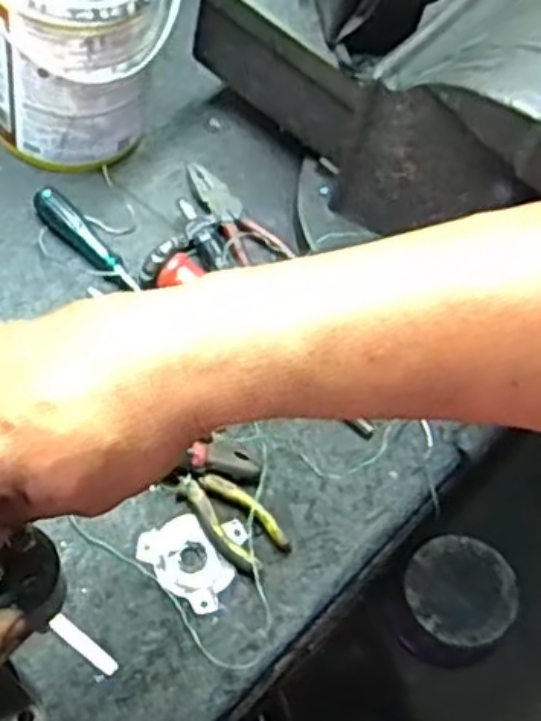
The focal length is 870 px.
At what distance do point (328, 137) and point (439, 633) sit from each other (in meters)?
0.998

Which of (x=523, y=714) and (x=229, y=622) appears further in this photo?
(x=523, y=714)

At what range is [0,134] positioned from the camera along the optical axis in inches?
33.41

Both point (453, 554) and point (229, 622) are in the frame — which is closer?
point (229, 622)

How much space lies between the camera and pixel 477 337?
327 mm

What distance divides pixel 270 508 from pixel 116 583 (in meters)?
0.145

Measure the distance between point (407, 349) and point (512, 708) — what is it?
150.5 centimetres

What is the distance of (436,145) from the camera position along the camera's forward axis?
71.5 centimetres

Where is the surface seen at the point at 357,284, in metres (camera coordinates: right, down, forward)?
(0.032, -0.027, 0.345)

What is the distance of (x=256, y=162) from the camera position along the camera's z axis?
0.917m

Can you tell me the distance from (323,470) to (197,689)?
0.218 metres

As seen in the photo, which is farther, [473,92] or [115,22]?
[115,22]

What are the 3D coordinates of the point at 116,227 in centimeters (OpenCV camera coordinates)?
(-14.8, -12.3, 84.2)

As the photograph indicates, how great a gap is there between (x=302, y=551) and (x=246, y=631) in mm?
85

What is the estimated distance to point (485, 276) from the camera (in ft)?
1.092

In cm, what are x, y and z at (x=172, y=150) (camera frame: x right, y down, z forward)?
(-10.0, -20.5, 90.0)

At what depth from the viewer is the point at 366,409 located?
345mm

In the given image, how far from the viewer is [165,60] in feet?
3.144

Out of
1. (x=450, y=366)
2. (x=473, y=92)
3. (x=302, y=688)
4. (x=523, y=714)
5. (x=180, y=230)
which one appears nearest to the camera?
(x=450, y=366)

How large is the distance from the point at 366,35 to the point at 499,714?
1316 millimetres

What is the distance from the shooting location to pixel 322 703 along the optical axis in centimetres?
145.4

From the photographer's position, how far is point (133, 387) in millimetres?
338

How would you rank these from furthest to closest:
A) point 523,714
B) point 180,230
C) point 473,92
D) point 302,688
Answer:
1. point 523,714
2. point 302,688
3. point 180,230
4. point 473,92
